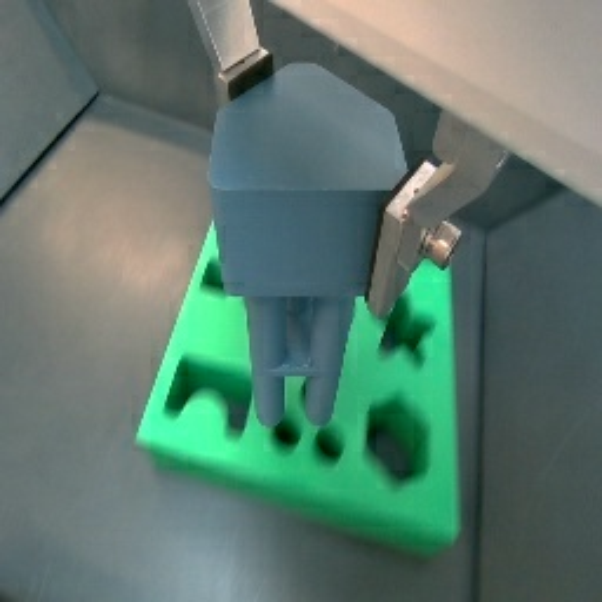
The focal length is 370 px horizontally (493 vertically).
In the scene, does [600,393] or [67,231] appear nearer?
[600,393]

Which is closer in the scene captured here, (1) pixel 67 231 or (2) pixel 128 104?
(1) pixel 67 231

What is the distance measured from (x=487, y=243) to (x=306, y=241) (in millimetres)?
376

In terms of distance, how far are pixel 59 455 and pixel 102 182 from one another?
9.90 inches

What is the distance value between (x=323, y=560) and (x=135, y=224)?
32.5 cm

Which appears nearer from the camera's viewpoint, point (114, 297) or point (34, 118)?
point (114, 297)

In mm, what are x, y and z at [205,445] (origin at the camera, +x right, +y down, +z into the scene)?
(-64, 78, 263)

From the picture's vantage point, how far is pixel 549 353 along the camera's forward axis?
12.17 inches

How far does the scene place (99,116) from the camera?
49.6 centimetres

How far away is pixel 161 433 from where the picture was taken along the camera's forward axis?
10.41 inches

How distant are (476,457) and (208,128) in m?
0.430

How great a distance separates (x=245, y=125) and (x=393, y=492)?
21.2cm

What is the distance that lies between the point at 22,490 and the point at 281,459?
0.209 m

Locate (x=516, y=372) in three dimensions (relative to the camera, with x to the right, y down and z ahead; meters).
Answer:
(0.200, 0.049, 0.328)

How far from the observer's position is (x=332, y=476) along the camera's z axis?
0.260 m

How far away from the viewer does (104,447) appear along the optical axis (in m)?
0.306

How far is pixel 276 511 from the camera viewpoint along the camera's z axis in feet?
0.962

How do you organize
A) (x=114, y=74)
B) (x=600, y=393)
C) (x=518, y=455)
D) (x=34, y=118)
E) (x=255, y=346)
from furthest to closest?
(x=114, y=74) > (x=34, y=118) > (x=518, y=455) > (x=600, y=393) > (x=255, y=346)

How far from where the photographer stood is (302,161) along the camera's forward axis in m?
0.131

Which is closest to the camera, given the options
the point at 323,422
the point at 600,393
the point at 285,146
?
the point at 285,146

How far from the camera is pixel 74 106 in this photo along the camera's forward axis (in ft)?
1.603

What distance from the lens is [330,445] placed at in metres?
0.288

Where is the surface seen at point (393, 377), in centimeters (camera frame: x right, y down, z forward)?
(8.1, 4.7, 29.7)
